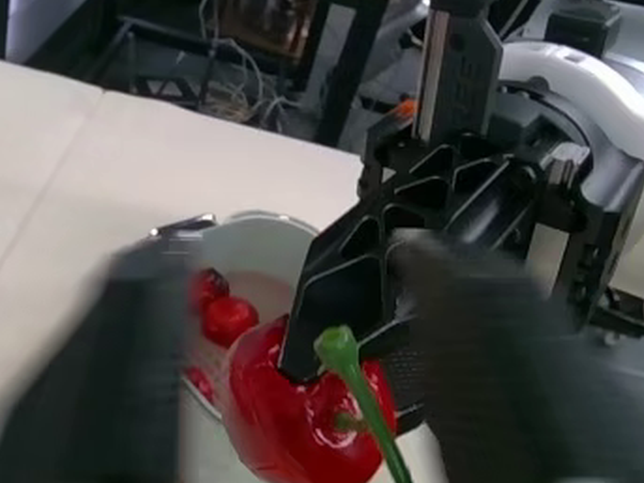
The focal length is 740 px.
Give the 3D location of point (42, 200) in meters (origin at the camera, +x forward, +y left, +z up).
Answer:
(0.537, 0.210, 0.030)

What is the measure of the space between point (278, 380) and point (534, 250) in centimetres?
6.6

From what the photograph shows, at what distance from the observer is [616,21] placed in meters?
0.207

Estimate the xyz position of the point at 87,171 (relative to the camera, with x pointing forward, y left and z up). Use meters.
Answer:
(0.588, 0.191, 0.056)

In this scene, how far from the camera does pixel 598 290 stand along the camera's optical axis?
0.542 ft

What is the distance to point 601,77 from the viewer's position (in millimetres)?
183

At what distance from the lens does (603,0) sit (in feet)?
0.714

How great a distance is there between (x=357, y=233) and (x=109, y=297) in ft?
0.261

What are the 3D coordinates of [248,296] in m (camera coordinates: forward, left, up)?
(0.455, 0.045, -0.034)

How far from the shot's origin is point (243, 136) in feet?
2.369

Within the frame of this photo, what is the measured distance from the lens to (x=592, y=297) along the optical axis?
0.539 feet

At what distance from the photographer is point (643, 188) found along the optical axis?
16.7 cm

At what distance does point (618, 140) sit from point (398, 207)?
55mm

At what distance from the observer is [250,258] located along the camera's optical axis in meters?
0.459

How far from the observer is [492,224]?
0.158 meters
